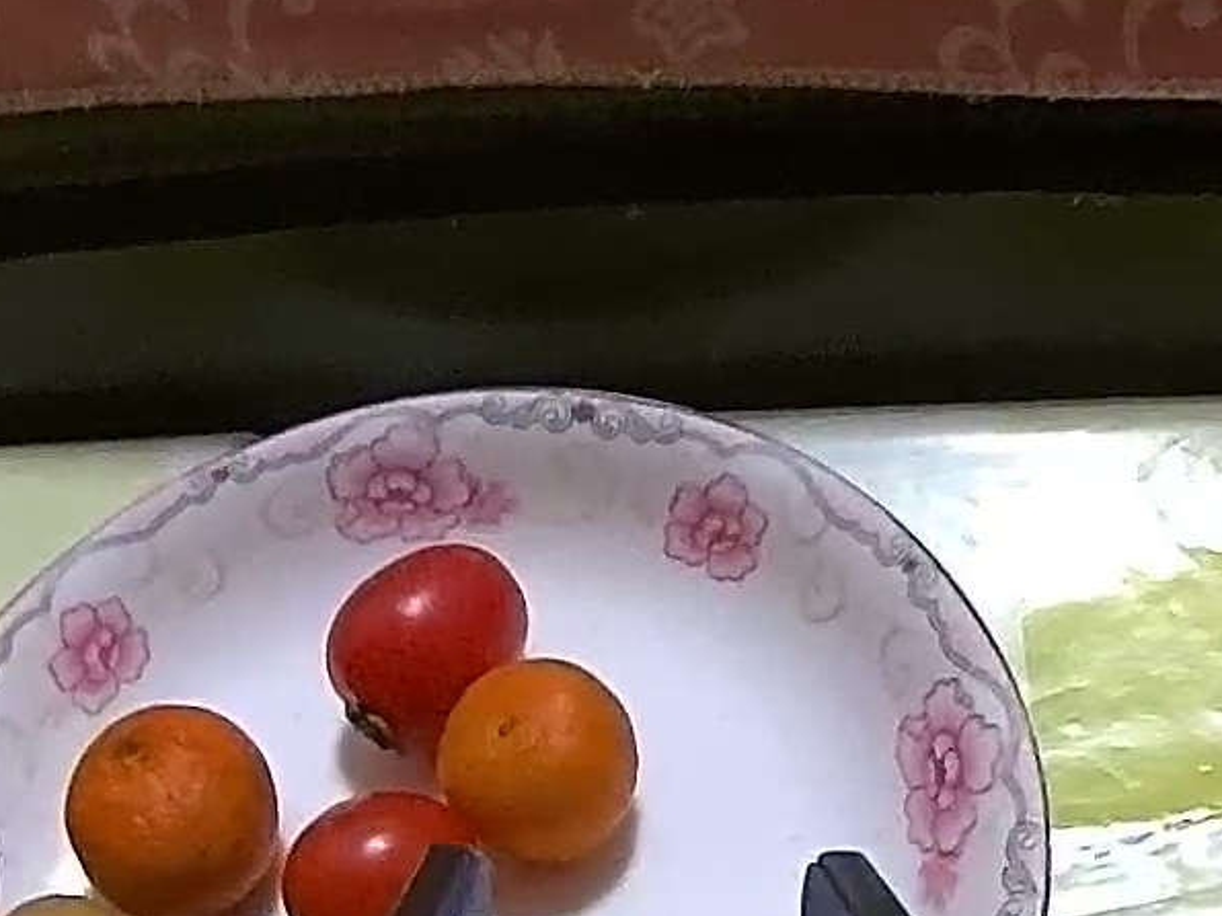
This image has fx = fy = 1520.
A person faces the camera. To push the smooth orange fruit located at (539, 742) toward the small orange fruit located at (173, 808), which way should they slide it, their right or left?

right

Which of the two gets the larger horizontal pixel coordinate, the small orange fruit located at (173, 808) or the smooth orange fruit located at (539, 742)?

the smooth orange fruit

